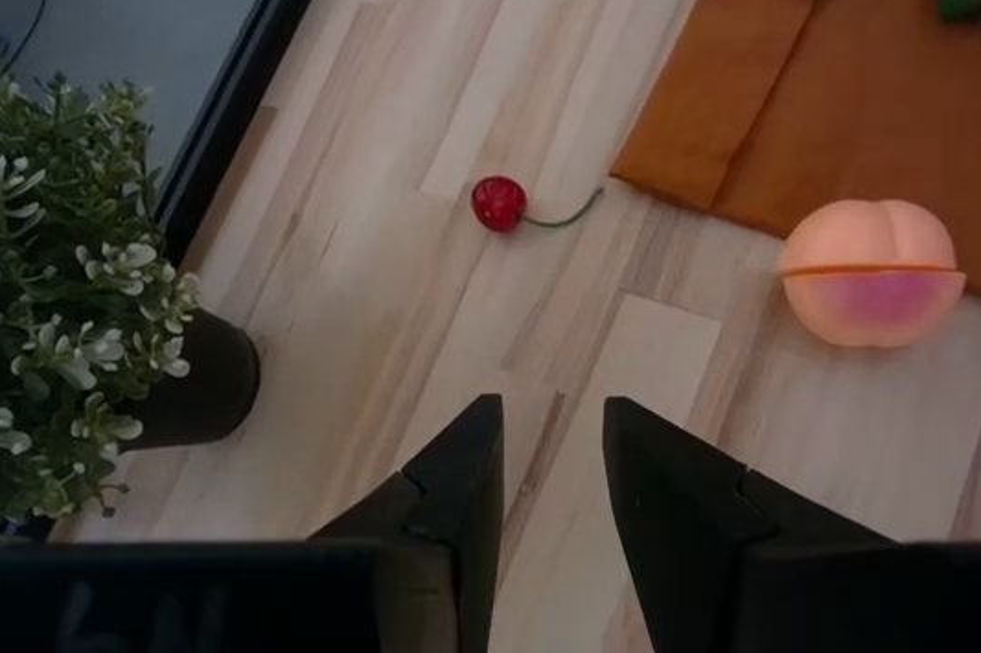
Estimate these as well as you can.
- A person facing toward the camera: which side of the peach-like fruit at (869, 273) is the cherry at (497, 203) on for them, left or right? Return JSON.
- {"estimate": "right"}
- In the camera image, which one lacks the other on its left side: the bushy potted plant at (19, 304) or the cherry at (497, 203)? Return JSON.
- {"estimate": "the bushy potted plant"}
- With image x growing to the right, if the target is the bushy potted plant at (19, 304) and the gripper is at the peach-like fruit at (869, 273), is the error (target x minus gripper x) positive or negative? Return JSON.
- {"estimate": "negative"}
